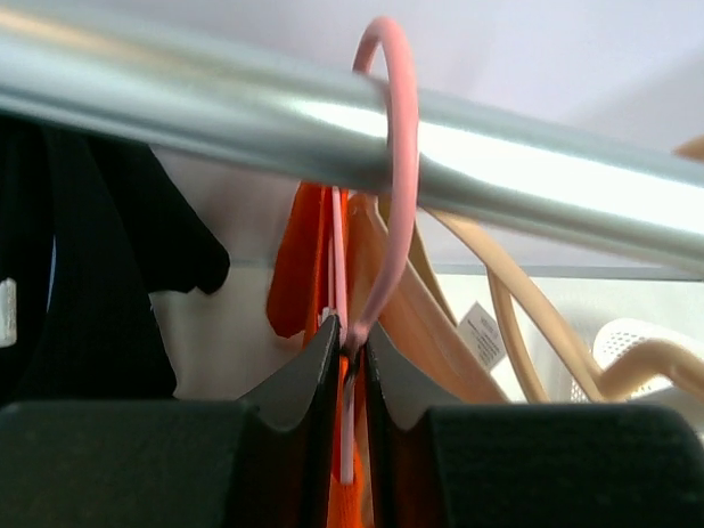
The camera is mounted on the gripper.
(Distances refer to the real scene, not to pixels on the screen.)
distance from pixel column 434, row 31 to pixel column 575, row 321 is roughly 20.6 inches
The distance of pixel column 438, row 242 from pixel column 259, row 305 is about 10.3 inches.
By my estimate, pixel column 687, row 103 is 16.8 inches from the camera.
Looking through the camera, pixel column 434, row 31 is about 13.3 inches away.
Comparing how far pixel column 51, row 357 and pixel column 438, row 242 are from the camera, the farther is pixel column 438, row 242.
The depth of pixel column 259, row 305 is 23.5 inches.
